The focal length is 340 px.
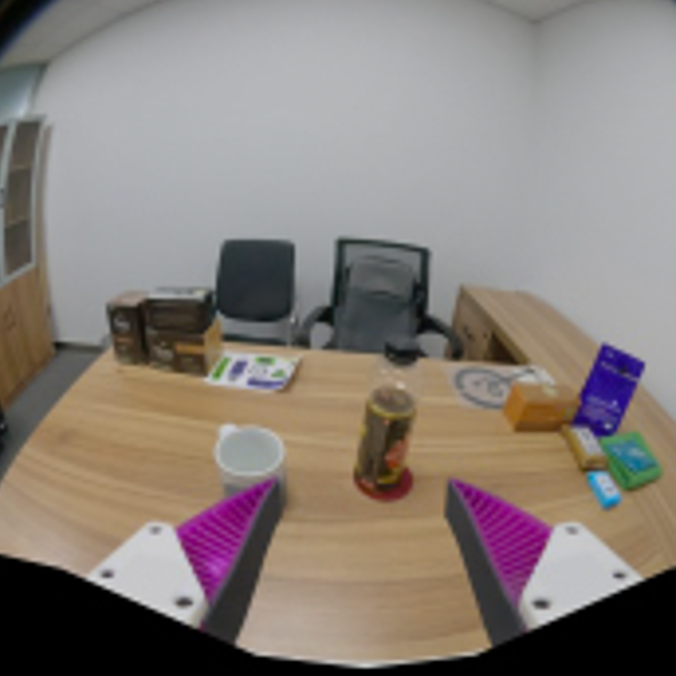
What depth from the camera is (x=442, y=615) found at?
282 mm

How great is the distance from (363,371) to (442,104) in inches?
61.23

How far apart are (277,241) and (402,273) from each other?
2.045 ft

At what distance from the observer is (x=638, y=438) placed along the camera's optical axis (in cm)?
52.8

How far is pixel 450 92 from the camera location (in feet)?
4.613

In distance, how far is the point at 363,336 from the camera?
135.3 cm

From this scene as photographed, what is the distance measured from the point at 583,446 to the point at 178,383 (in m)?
0.821

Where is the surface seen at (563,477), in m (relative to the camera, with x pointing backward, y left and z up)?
(-0.480, -0.402, -0.248)

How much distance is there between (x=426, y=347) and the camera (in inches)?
80.21

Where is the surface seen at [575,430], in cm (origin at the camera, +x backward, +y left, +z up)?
(-55.0, -47.4, -18.2)

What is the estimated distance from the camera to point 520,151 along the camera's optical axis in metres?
1.514

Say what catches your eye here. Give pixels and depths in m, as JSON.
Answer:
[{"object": "purple box", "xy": [619, 387], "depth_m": 0.542}, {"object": "brown bottle", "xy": [387, 438], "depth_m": 0.415}, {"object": "long wooden bench", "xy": [163, 450], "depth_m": 0.488}, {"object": "brown box", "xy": [155, 324], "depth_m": 0.648}, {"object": "pale round dish", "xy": [489, 387], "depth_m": 0.743}]

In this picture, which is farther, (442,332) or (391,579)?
(442,332)

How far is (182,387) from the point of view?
0.651m

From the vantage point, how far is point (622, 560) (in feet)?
0.961

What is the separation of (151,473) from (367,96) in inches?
71.40

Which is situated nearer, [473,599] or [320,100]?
[473,599]

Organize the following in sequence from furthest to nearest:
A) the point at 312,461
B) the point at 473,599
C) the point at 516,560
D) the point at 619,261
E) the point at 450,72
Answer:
the point at 450,72, the point at 619,261, the point at 312,461, the point at 473,599, the point at 516,560
